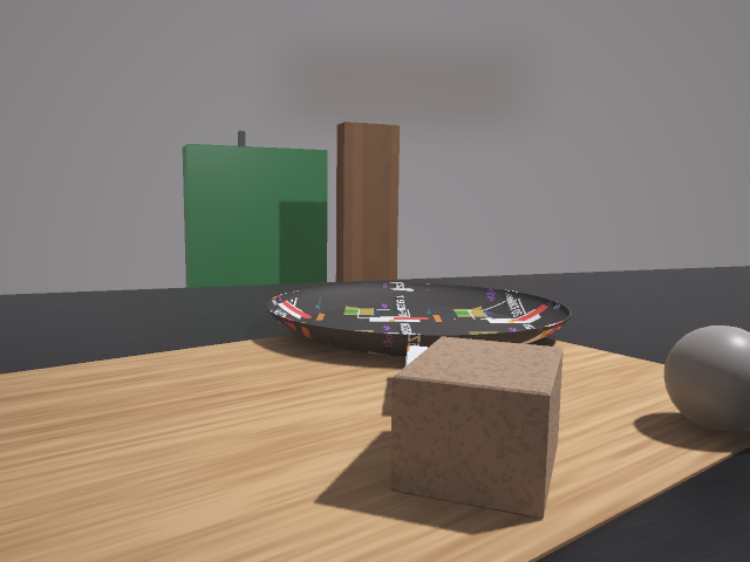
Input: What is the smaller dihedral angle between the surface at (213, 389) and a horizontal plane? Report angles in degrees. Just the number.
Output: 0
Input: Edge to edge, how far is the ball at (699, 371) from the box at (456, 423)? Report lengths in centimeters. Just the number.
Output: 6
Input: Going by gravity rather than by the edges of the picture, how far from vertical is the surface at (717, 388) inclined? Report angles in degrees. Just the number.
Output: 2
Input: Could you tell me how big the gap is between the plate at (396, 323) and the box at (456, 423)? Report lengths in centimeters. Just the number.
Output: 10
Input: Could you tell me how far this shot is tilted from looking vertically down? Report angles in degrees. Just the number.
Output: 82
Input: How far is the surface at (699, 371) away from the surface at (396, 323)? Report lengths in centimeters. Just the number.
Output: 28
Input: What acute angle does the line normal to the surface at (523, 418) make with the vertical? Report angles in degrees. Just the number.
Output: 90
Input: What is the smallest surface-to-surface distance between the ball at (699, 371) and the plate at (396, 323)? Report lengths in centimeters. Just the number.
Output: 11
